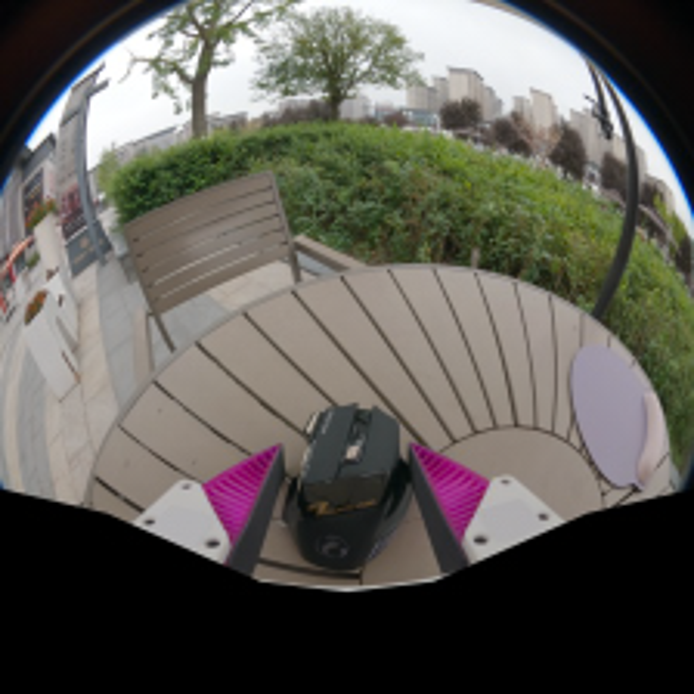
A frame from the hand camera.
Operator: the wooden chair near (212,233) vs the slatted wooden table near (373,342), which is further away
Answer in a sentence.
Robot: Between the wooden chair near (212,233) and the slatted wooden table near (373,342), the more distant from the lens is the wooden chair.
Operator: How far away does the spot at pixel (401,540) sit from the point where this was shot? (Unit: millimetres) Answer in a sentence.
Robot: In camera coordinates, the spot at pixel (401,540) has a depth of 152 millimeters.
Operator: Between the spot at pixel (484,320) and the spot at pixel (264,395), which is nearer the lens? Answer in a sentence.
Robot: Of the spot at pixel (484,320) and the spot at pixel (264,395), the one nearer the lens is the spot at pixel (264,395).
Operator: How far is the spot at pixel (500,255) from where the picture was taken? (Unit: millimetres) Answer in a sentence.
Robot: From the lens, the spot at pixel (500,255) is about 1293 millimeters away.
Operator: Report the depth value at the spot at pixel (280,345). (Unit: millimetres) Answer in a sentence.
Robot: In camera coordinates, the spot at pixel (280,345) has a depth of 291 millimeters.
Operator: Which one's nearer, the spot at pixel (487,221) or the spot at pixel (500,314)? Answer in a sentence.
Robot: Out of the spot at pixel (487,221) and the spot at pixel (500,314), closest to the camera is the spot at pixel (500,314).
